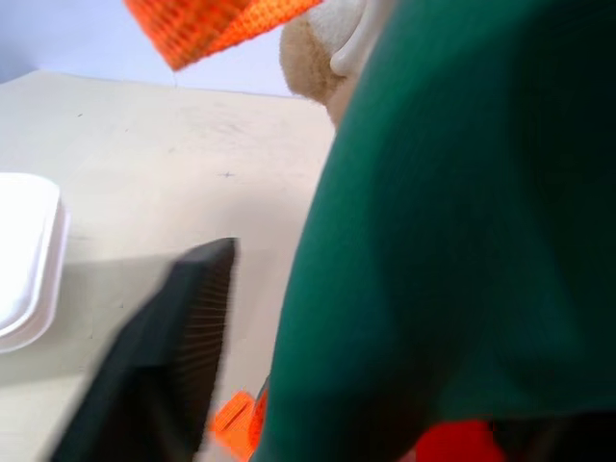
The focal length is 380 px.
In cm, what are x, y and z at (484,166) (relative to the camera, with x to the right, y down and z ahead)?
(2.6, -0.9, 5.4)

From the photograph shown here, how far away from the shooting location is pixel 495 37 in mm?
47

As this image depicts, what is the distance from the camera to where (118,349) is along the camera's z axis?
2.47 inches

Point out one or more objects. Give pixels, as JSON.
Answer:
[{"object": "teal fabric", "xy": [461, 242]}]

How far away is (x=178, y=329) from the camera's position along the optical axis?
0.064 metres

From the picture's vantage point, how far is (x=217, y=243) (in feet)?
0.320

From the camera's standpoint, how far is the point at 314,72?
126 mm

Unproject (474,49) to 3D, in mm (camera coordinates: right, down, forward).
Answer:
(22, -23, 47)

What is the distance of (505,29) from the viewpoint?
47 millimetres

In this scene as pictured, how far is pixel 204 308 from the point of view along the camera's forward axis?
2.82 inches

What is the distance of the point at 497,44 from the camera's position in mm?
47
